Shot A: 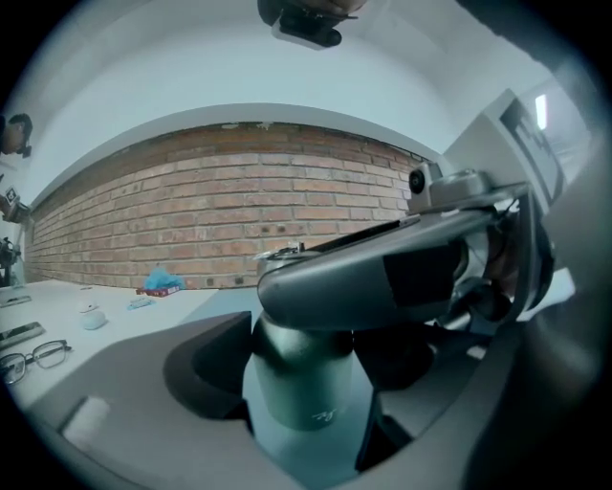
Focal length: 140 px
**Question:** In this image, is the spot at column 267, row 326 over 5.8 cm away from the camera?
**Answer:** Yes.

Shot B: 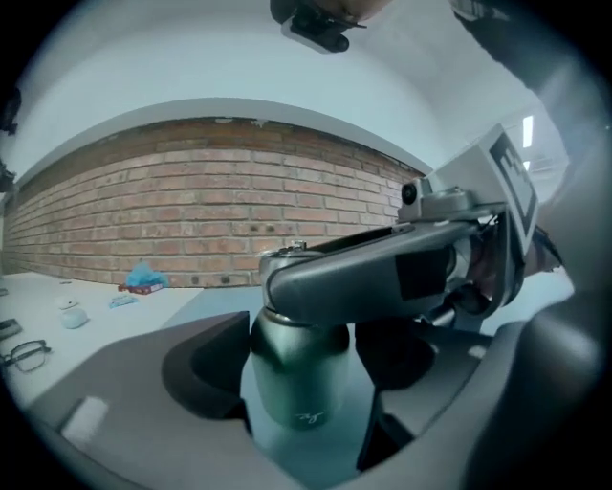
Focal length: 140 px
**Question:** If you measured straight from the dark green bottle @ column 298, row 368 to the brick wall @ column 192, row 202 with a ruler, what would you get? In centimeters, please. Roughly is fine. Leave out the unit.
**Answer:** 57

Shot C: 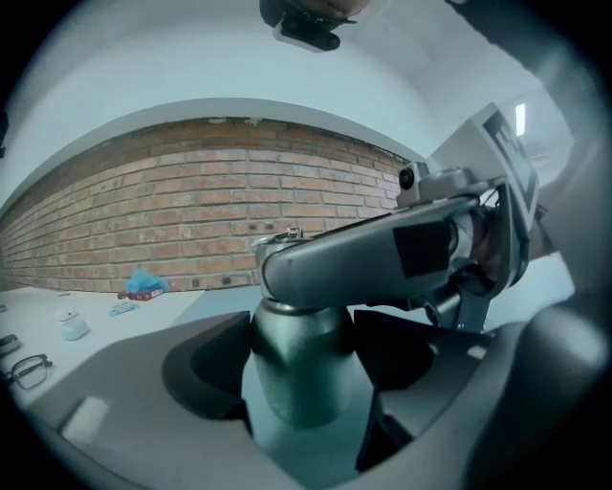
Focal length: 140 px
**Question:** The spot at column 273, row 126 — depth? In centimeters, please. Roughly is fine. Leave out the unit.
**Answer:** 51

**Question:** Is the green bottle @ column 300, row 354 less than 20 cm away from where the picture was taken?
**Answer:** Yes.

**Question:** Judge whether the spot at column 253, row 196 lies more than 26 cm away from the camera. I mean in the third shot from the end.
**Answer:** Yes.

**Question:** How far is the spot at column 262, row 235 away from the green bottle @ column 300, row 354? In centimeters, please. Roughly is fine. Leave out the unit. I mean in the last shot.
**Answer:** 45

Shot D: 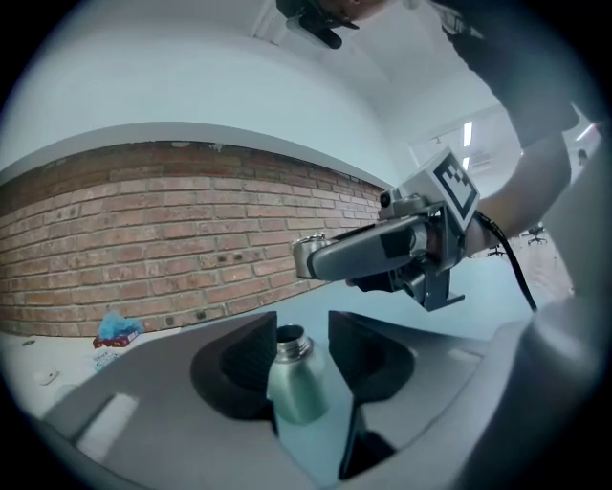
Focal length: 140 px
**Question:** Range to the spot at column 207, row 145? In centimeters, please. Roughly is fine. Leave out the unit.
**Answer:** 45

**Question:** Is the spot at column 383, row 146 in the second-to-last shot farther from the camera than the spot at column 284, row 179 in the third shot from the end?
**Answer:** Yes.

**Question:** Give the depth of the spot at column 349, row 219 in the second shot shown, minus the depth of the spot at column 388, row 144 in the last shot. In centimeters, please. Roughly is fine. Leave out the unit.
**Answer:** -84

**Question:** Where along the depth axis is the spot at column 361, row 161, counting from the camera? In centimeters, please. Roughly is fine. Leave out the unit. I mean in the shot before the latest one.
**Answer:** 67

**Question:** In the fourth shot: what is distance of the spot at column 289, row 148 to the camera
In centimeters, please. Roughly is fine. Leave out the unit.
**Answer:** 58

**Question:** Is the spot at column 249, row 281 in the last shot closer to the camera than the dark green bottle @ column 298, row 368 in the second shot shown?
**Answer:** No.

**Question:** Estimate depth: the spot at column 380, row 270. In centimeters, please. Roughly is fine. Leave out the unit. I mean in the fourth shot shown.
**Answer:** 10

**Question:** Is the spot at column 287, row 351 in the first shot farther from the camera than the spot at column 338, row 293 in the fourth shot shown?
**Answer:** No.

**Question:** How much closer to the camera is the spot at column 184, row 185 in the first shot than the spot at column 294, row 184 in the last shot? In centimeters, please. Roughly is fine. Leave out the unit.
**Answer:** 25

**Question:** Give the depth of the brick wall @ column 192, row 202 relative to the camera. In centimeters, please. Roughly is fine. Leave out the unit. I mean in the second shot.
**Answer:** 42

